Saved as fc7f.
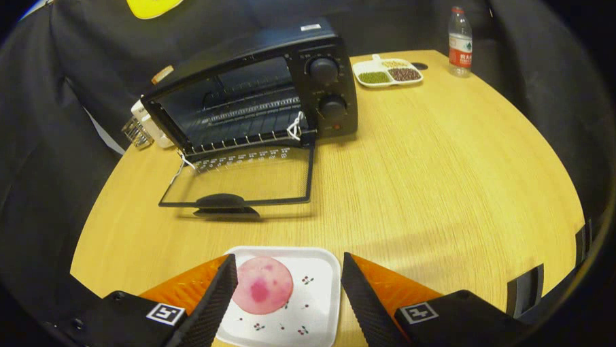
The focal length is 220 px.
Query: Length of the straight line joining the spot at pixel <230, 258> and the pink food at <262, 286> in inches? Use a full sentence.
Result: In the real scene, the spot at pixel <230, 258> and the pink food at <262, 286> are separated by 4.5 in, point to point.
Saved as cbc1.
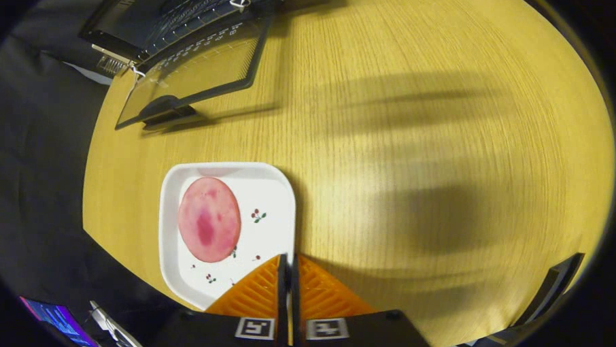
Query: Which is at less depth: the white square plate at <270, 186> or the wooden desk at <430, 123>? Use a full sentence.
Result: Between the white square plate at <270, 186> and the wooden desk at <430, 123>, the one more in the foreground is the wooden desk.
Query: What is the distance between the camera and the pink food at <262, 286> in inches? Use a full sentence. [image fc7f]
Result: The pink food at <262, 286> lies at roughly 8.5 in from the camera.
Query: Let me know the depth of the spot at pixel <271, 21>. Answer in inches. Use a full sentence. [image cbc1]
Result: The distance between the lens and the spot at pixel <271, 21> is 6.1 in.
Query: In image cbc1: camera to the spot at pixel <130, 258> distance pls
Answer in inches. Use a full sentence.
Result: The camera depth at the spot at pixel <130, 258> is 9.5 in.
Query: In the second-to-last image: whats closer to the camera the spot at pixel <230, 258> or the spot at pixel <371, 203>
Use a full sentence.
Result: Depth-wise, of the spot at pixel <230, 258> and the spot at pixel <371, 203>, the nearer is the spot at pixel <230, 258>.
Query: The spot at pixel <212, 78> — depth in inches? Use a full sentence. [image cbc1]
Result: The distance between the lens and the spot at pixel <212, 78> is 6.2 in.
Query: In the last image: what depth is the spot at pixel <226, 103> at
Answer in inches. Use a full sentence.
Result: The z-distance from the camera to the spot at pixel <226, 103> is 8.2 in.
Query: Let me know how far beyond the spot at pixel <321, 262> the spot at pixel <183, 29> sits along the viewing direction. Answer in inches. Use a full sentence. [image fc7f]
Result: The camera's distance to the spot at pixel <183, 29> is greater than its distance to the spot at pixel <321, 262> by 11.0 in.
